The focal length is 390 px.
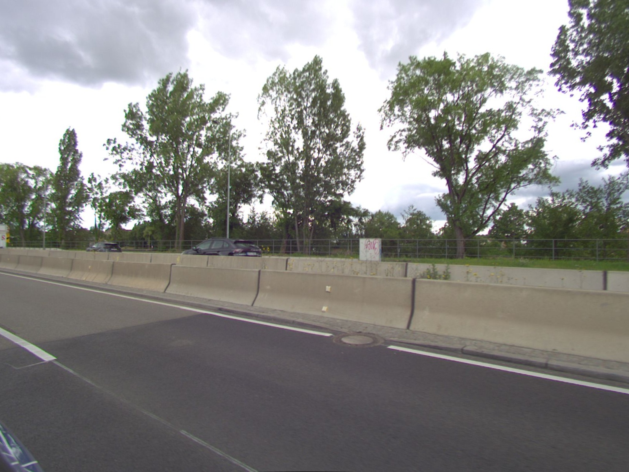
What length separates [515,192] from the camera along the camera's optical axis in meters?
30.0

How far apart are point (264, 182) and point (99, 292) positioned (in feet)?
97.6

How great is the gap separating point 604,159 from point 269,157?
79.5 ft

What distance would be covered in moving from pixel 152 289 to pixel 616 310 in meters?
9.43

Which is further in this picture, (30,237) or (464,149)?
(30,237)

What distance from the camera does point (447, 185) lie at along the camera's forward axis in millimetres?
29849

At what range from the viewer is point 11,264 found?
19433 millimetres

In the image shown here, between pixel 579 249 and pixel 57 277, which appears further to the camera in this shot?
pixel 579 249

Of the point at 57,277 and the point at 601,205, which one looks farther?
the point at 601,205

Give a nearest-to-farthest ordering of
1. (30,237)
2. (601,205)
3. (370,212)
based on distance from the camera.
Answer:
1. (601,205)
2. (370,212)
3. (30,237)

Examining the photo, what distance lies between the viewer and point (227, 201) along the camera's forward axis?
41.1 metres

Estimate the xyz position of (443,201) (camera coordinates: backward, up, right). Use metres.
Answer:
(-28.67, 2.40, 9.36)

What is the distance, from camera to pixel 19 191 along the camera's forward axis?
75.5 metres

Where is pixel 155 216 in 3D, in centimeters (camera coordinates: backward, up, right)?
(-5052, 250, -2061)

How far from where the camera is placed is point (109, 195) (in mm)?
56784

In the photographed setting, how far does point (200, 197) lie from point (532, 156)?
42.3m

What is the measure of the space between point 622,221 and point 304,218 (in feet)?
76.4

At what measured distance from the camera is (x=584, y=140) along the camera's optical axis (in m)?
24.5

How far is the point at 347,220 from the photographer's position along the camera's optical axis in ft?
118

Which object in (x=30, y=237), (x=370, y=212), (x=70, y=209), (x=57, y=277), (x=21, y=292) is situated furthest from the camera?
(x=30, y=237)

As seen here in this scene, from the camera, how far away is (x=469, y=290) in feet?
18.3

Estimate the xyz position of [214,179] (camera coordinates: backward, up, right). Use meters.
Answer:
(-41.90, 5.83, -10.68)

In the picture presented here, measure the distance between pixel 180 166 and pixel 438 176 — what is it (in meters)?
29.3
